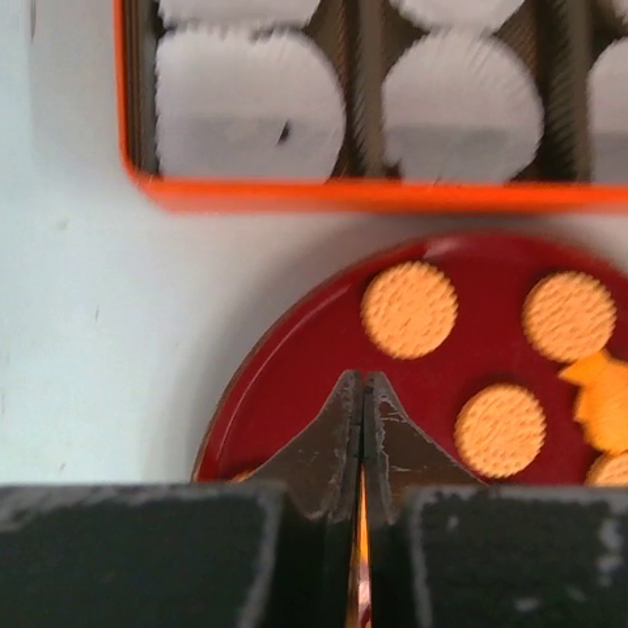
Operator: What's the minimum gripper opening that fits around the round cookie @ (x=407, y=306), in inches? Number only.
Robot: 2.0
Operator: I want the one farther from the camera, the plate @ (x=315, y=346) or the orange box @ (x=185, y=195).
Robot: plate
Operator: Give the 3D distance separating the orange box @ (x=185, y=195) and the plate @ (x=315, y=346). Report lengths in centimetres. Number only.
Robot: 9.7
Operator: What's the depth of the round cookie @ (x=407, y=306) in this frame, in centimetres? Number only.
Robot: 28.8
